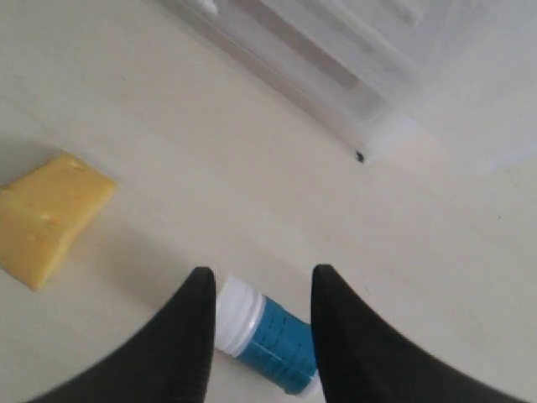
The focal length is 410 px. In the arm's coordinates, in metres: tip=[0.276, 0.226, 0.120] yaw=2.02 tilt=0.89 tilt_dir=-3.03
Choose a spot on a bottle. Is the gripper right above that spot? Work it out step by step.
Bottle: pixel (272, 337)
Where the gripper would land: (169, 342)
Error right in the picture ≈ 0.046 m
Error up in the picture ≈ 0.001 m
Picture right, in the arm's axes = (cos(yaw), sin(yaw)) = (cos(2.02), sin(2.02)) = (-0.434, 0.901)
Picture up, in the arm's axes = (-sin(yaw), cos(yaw)) = (-0.901, -0.434)
Move = error right × picture right + error up × picture up = 0.046 × (-0.434, 0.901) + 0.001 × (-0.901, -0.434) = (-0.021, 0.041) m
Goal = tip + move = (0.276, 0.226) + (-0.021, 0.041) = (0.255, 0.267) m
Distance to move = √((-0.021)² + 0.041²) = 0.046 m
Lined up (within 0.02 m)? 0.046 ≥ 0.02, so no
